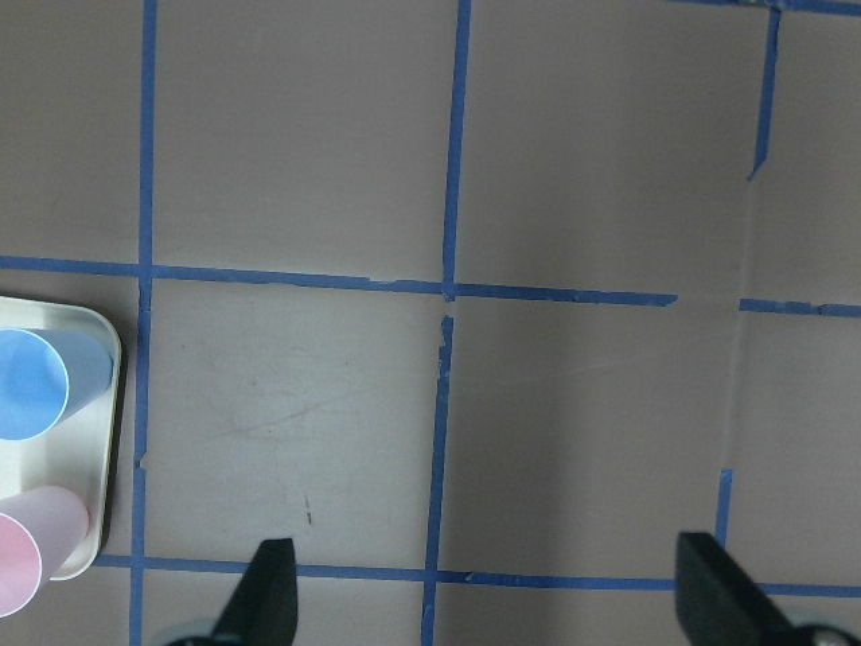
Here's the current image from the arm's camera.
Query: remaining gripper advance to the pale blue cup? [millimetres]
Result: roughly 311 millimetres
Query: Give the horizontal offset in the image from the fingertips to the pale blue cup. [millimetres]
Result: left by 320 millimetres
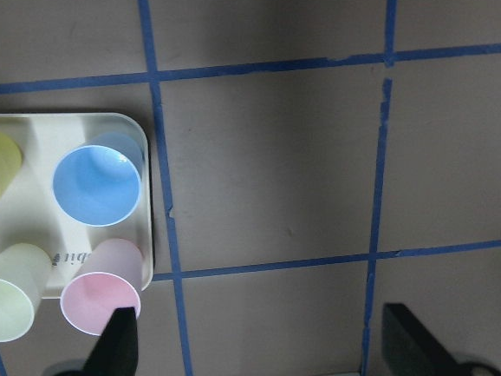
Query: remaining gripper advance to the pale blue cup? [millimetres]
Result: roughly 260 millimetres
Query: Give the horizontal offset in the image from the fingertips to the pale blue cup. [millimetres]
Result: left by 148 millimetres
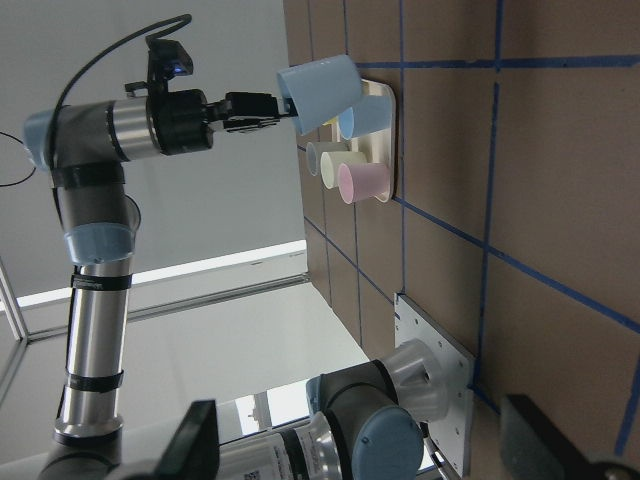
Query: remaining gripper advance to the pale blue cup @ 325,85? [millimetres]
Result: roughly 394 millimetres
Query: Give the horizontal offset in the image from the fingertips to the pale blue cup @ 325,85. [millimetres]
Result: left by 9 millimetres
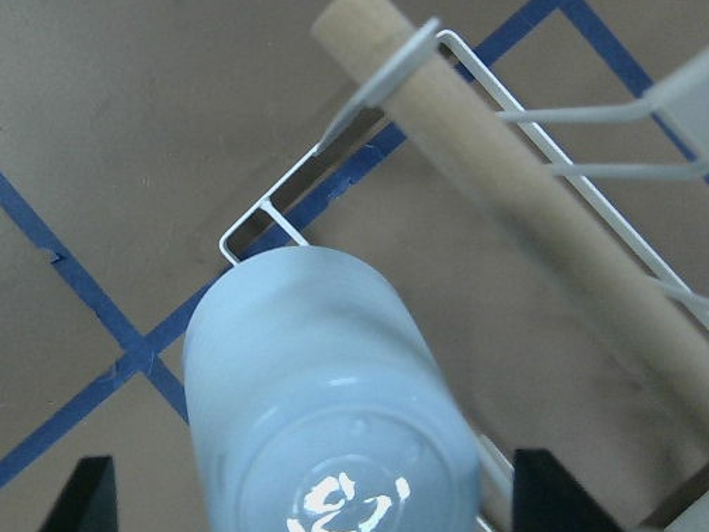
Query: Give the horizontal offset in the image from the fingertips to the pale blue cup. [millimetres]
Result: right by 3 millimetres
